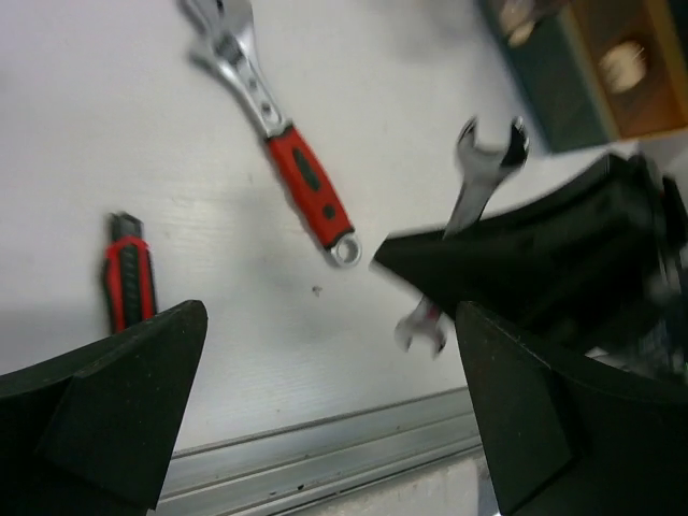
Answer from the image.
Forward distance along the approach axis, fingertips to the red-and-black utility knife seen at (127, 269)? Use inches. 3.5 inches
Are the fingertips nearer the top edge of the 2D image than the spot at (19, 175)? no
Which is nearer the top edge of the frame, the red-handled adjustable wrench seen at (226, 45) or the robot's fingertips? the red-handled adjustable wrench seen at (226, 45)
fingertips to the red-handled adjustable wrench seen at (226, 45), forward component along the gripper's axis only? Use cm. 23.7 centimetres
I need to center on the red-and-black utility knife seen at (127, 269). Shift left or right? left
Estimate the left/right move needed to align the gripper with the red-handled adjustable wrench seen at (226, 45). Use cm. 8.3 centimetres to the left
